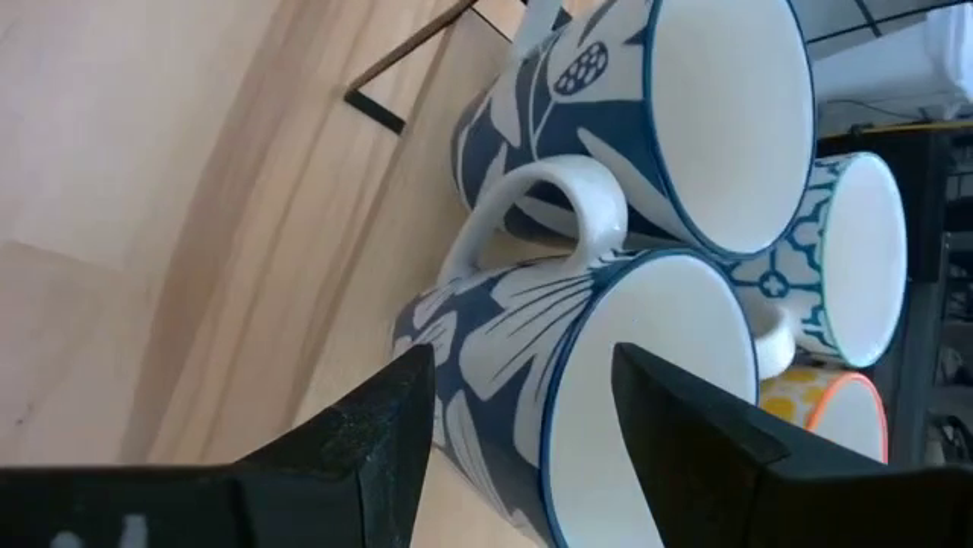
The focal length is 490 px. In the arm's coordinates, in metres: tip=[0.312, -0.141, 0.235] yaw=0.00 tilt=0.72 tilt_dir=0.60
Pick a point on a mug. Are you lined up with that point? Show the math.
Mug: at (522, 324)
Spot straight below the gripper: (520, 359)
Error right in the image ≈ 0.007 m
Error up in the image ≈ 0.007 m
Image right, in the arm's axes = (cos(yaw), sin(yaw)) = (cos(0.00), sin(0.00)) = (1.000, 0.000)
Image up, in the arm's axes = (-sin(yaw), cos(yaw)) = (0.000, 1.000)
Move = error right × image right + error up × image up = 0.007 × (1.000, 0.000) + 0.007 × (0.000, 1.000) = (0.007, 0.007) m
New position = tip + move = (0.312, -0.141) + (0.007, 0.007) = (0.319, -0.134) m
Length of the move = √(0.007² + 0.007²) = 0.010 m
Lined up (within 0.02 m)? 0.010 < 0.02, so yes
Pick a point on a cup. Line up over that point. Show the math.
Cup: at (826, 401)
Spot straight below the gripper: (520, 359)
Error right in the image ≈ 0.124 m
Error up in the image ≈ -0.022 m
Image right, in the arm's axes = (cos(yaw), sin(yaw)) = (cos(0.00), sin(0.00)) = (1.000, 0.000)
Image up, in the arm's axes = (-sin(yaw), cos(yaw)) = (0.000, 1.000)
Move = error right × image right + error up × image up = 0.124 × (1.000, 0.000) + (-0.022) × (0.000, 1.000) = (0.124, -0.022) m
New position = tip + move = (0.312, -0.141) + (0.124, -0.022) = (0.436, -0.163) m
Length of the move = √(0.124² + (-0.022)²) = 0.126 m
Already lined up (within 0.02 m)? 0.126 ≥ 0.02, so no
